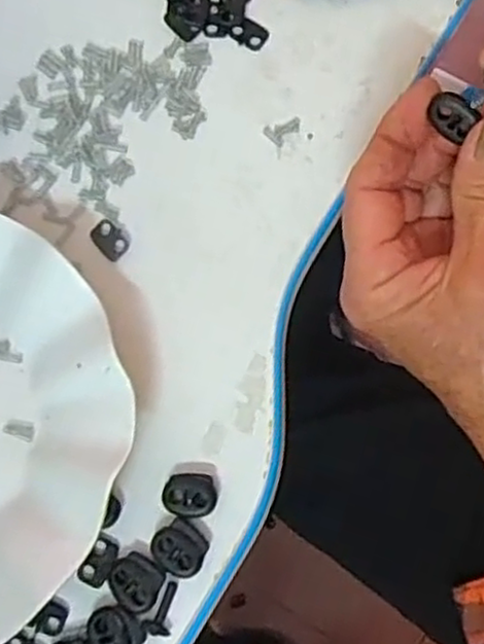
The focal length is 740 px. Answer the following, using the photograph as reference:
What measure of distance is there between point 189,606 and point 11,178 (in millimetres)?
199

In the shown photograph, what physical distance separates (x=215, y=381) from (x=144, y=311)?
0.143 feet

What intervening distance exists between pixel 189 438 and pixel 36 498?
0.063m

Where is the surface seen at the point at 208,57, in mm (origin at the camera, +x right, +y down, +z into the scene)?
(-15, -122, 335)

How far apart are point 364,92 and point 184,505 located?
19.3 cm

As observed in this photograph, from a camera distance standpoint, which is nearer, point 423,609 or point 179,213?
point 179,213

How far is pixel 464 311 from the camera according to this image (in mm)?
247

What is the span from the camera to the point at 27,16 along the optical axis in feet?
1.150

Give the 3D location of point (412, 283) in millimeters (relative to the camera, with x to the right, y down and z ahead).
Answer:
(61, -14, 260)

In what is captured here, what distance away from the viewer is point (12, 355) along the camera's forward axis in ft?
1.041

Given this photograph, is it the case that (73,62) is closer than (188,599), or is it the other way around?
(188,599)

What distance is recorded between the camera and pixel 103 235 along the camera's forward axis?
32.5 centimetres

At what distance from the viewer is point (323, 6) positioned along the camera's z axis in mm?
331

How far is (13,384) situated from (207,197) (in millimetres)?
113

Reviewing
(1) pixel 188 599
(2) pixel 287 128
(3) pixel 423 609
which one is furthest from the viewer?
(3) pixel 423 609

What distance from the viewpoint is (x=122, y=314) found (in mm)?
319

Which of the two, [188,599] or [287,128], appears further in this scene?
[287,128]

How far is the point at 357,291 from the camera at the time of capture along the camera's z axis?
0.268 metres

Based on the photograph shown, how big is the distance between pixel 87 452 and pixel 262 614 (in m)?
0.706

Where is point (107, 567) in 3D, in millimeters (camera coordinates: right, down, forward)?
(-52, 96, 299)

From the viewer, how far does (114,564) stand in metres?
0.298

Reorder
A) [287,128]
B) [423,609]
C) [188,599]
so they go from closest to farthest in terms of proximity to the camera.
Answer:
[188,599] < [287,128] < [423,609]

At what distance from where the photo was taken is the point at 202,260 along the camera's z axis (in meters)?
0.320
